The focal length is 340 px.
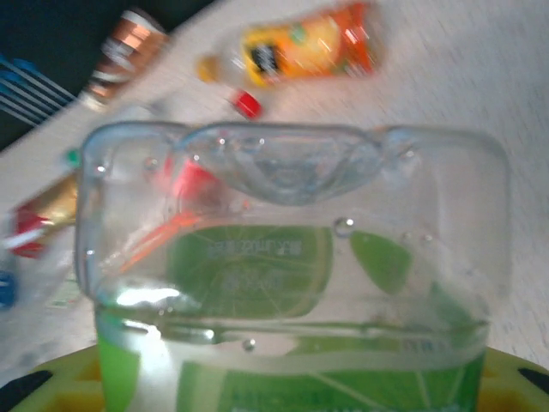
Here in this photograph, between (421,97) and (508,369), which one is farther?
(421,97)

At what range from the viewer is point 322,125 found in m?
0.330

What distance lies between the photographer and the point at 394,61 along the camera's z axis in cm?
31.8

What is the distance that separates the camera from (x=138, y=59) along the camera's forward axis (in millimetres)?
483

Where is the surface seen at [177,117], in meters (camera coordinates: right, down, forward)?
(-0.129, -0.122, 0.443)

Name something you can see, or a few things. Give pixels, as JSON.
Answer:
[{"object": "green label", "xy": [292, 284]}]

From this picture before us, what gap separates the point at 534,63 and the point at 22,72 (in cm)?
68.4

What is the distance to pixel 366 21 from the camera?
0.275 meters

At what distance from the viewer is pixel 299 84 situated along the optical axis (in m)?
0.363

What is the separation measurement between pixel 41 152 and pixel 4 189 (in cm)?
10.5

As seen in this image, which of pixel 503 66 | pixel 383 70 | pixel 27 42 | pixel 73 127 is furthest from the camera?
pixel 73 127

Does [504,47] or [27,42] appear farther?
[27,42]

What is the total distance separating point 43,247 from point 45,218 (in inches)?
1.89

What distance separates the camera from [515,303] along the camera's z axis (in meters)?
0.213

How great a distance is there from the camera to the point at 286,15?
413 mm

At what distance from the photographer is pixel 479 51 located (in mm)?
283

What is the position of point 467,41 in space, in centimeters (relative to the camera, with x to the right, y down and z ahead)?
(16.8, -14.7, 29.0)

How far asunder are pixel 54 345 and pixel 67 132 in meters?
0.352
